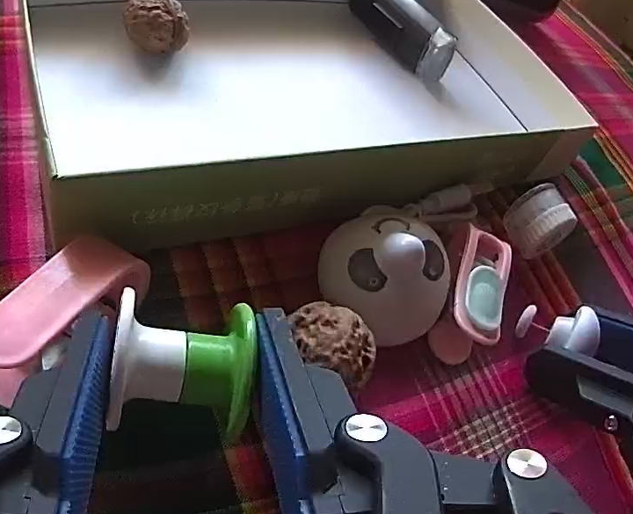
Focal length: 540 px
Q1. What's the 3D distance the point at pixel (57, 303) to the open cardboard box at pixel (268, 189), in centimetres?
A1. 6.8 centimetres.

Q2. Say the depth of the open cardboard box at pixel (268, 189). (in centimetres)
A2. 15.5 centimetres.

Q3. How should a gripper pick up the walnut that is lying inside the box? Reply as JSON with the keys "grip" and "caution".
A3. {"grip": "close the jaws around opposite sides of the shell", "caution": "squeeze gently, as the rounded nut may roll away or crack"}

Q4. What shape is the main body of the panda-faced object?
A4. It is round, like a ball.

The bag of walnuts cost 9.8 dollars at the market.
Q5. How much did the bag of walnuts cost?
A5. The bag of walnuts cost 9.8 dollars.

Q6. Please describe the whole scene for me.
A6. A gripper with blue-lined jaws is holding a spool-like item above a plaid cloth. Behind it is an open box with a white interior, and several small things, including a panda-faced object and a walnut-like item, lie on the cloth in front of the box.

